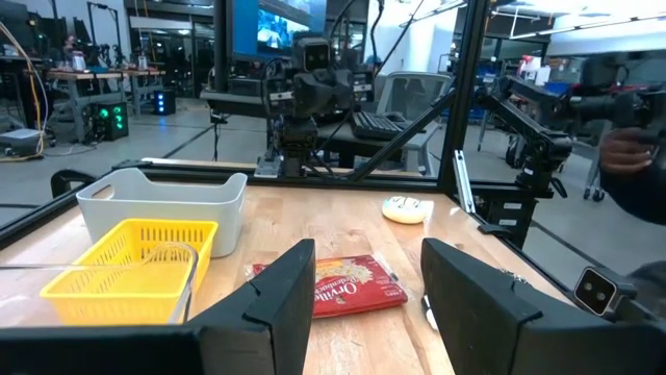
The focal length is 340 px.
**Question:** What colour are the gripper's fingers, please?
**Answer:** Black

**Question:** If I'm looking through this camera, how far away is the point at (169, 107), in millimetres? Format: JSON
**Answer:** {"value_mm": 5194}

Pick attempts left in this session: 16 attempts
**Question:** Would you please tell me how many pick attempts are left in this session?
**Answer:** There are 16 attempts left in this session.

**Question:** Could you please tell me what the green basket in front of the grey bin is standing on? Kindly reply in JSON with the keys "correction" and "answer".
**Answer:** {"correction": "The basket in front of the grey bin is yellow, not green.", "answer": "a wooden table"}

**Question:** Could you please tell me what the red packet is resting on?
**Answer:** The red packet is resting on the wooden tabletop.

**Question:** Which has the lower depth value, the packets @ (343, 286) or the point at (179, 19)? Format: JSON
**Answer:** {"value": "packets @ (343, 286)"}

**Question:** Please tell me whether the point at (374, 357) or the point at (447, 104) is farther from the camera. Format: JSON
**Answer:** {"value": "point at (447, 104)"}

